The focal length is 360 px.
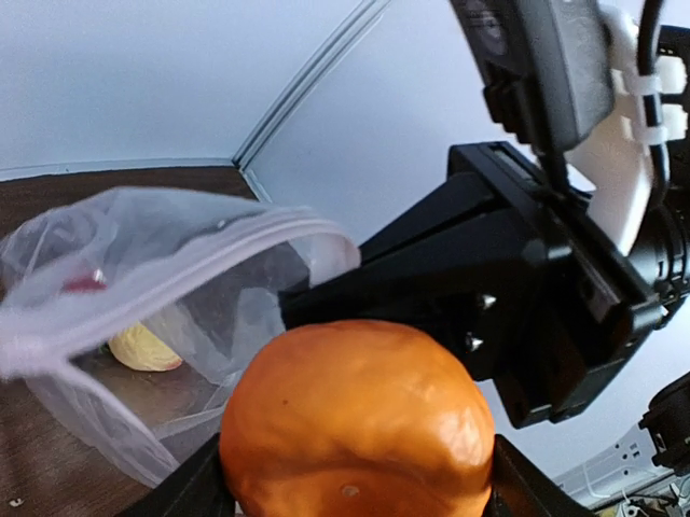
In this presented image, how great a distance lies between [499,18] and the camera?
6.1 cm

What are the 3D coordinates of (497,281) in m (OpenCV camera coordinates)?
(0.039, 0.003, 0.094)

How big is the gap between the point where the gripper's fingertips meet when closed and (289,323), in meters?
0.047

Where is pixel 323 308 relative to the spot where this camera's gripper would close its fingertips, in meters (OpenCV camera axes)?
(-0.010, -0.041, 0.016)

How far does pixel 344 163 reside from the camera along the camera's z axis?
24.78 inches

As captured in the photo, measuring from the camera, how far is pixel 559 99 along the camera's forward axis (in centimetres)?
6.3

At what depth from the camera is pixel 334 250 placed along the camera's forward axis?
0.348 feet

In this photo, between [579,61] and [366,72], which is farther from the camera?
[366,72]

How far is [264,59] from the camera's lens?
0.511 metres

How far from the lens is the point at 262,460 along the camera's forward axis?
69mm

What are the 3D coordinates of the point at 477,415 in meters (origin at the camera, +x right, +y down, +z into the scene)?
(0.028, 0.033, 0.075)

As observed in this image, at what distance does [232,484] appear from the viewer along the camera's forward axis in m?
0.071

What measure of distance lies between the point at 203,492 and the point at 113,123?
0.511 m

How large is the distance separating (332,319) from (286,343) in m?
0.029

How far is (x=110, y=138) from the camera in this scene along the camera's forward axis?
0.416m

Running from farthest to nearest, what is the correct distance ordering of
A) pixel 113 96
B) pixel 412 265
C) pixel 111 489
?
1. pixel 113 96
2. pixel 111 489
3. pixel 412 265

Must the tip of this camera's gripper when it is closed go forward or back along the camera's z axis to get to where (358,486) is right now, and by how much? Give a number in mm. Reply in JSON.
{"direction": "back", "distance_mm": 24}

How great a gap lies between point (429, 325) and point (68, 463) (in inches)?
12.30

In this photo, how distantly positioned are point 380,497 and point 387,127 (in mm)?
592

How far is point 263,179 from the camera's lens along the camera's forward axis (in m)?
0.707

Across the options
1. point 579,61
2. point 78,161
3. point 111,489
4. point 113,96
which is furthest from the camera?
point 78,161

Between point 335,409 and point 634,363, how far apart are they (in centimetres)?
64.5

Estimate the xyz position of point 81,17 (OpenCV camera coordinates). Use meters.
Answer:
(-0.287, -0.265, 0.243)

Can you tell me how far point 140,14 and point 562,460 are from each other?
983 millimetres

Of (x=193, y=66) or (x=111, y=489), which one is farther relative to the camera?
(x=193, y=66)

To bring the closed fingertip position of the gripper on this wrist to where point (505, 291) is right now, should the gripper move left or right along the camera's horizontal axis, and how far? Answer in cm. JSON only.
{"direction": "right", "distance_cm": 4.2}
